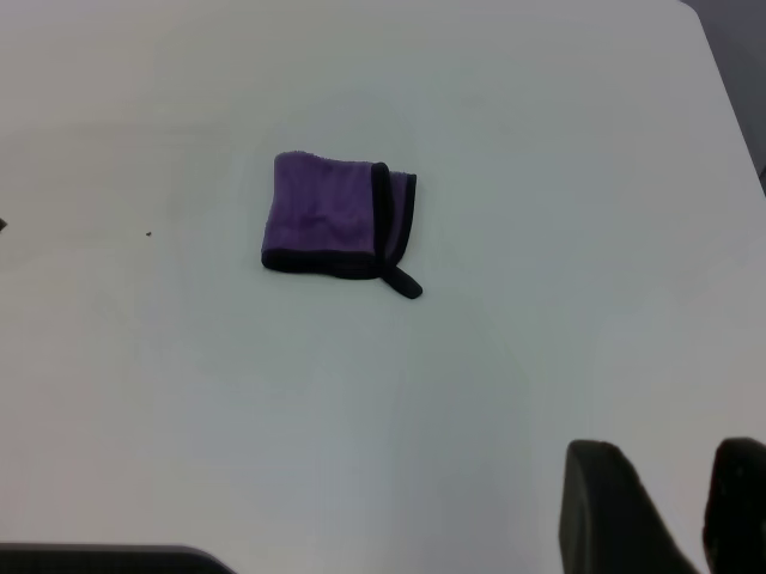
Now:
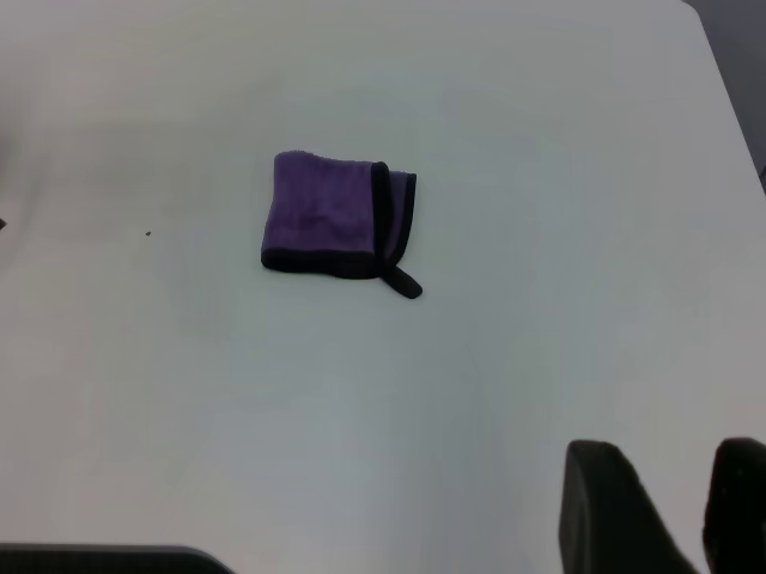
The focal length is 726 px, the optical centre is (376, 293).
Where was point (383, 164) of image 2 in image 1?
[383, 165]
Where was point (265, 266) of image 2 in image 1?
[264, 266]
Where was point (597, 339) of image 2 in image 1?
[597, 339]
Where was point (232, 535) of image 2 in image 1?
[232, 534]
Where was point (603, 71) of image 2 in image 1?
[603, 72]
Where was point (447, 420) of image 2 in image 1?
[446, 420]
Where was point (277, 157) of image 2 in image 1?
[277, 158]
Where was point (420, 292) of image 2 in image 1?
[420, 292]
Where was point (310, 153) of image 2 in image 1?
[311, 154]
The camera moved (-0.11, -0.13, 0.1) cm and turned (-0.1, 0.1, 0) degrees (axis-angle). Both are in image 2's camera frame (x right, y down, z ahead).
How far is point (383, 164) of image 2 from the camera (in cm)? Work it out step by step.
Match in image 1: (383, 165)
Lens distortion: small
Without the rotation = (383, 165) rotated by (0.1, -0.1, 0) degrees = (382, 164)
Parallax in x = 382 - 383 = -1 px, too small to triangulate
Estimated depth ≈ 60.3 cm
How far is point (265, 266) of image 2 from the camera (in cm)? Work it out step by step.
Match in image 1: (264, 266)
Lens distortion: small
Without the rotation = (264, 266) rotated by (0.1, -0.1, 0) degrees = (263, 265)
Parallax in x = 263 - 265 = -2 px, too small to triangulate
Estimated depth ≈ 57.1 cm
